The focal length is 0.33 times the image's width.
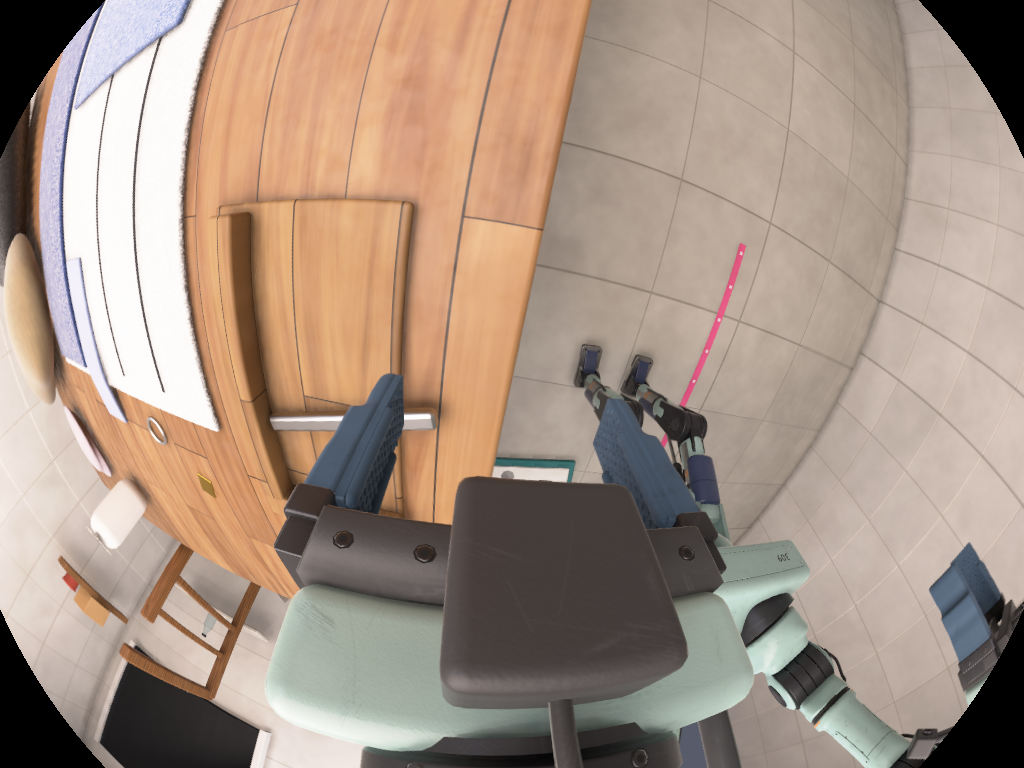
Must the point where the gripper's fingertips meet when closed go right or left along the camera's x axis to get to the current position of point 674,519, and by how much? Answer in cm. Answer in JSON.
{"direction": "right", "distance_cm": 5.4}

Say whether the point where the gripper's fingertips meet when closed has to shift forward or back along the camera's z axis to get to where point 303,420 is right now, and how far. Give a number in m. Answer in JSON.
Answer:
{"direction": "forward", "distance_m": 0.200}

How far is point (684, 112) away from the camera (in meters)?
0.717

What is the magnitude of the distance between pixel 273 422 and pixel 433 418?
0.748 ft

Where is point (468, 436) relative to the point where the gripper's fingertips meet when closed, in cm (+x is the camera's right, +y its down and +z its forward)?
(-4.8, 4.9, 23.9)

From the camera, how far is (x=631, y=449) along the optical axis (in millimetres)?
122

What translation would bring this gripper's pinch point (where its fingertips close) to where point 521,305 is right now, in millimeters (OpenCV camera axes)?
(13, -89, 161)

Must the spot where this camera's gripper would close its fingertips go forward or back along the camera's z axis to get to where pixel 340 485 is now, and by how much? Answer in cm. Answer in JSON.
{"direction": "back", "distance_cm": 7.4}

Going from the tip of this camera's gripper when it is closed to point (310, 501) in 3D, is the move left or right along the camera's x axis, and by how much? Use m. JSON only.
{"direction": "left", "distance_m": 0.049}

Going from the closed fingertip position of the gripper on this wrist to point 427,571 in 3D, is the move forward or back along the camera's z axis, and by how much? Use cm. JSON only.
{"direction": "back", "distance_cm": 10.0}

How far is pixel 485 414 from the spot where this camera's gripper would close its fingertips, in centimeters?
22.5

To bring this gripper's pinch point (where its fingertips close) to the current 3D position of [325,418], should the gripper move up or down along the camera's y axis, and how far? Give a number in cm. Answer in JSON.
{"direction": "down", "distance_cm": 2.8}

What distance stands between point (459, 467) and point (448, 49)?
469mm

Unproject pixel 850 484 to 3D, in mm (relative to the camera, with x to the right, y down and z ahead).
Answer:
(1697, 504, 1022)

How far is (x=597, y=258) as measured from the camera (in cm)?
98.2

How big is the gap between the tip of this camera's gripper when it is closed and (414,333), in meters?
0.211

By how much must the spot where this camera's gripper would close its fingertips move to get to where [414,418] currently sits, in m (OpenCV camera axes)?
(-0.101, 0.024, 0.192)

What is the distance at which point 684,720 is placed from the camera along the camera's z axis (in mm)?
33

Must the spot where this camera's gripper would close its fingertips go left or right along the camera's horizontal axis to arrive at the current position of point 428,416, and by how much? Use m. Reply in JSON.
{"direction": "left", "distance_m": 0.085}
